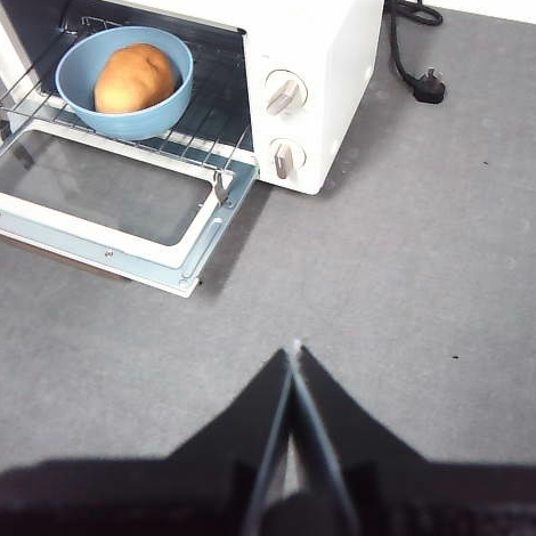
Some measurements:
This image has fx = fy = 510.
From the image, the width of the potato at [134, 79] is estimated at 6.8 cm.
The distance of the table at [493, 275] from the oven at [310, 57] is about 27.5 cm.
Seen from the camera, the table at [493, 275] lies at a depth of 50.8 cm.
